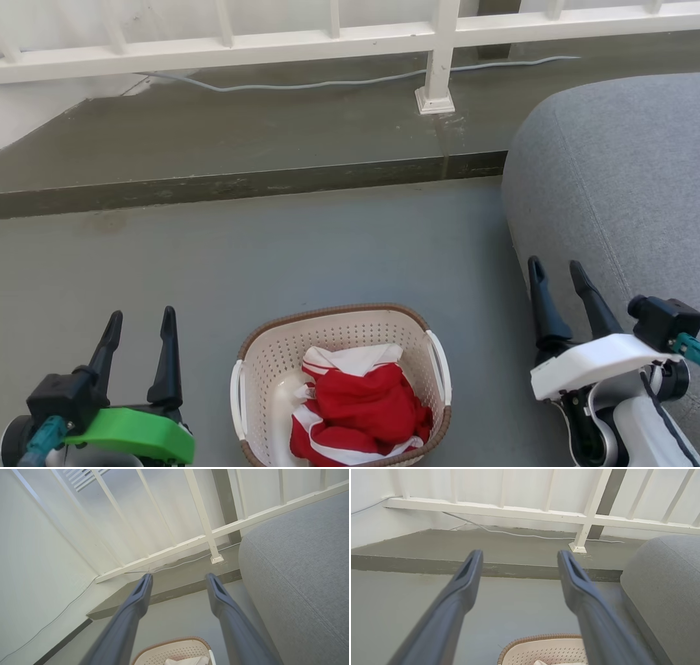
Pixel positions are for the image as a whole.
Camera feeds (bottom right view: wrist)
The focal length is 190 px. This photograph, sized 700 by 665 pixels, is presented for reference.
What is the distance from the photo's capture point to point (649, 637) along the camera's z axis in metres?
0.614

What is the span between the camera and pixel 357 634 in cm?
53.1

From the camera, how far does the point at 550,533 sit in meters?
1.046

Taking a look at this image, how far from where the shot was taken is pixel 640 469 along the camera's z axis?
3.050 ft

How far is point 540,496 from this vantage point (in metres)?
0.997

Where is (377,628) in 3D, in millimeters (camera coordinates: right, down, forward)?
(-454, 192, 559)

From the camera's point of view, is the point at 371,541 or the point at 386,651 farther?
the point at 371,541

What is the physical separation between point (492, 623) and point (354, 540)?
63.8 centimetres

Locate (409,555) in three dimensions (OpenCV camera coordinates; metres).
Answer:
(-0.466, -0.044, 0.719)

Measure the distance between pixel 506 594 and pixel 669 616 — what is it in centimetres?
51.2

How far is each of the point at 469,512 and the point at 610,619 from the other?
76.9cm

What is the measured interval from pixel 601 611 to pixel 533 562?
745 millimetres

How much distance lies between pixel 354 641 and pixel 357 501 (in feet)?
1.580

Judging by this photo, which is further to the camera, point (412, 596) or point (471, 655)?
point (412, 596)

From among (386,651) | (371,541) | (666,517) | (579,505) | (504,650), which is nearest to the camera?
(504,650)

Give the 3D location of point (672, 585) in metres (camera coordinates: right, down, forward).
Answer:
(0.400, 0.050, 0.528)

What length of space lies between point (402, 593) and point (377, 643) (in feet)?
0.638

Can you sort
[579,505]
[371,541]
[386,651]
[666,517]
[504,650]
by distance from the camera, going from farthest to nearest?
[579,505], [666,517], [371,541], [386,651], [504,650]

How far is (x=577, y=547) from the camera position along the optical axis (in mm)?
928

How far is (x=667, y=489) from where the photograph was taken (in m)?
1.063

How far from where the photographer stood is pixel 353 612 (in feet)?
1.898

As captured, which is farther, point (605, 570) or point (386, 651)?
point (605, 570)

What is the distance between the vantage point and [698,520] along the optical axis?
924mm
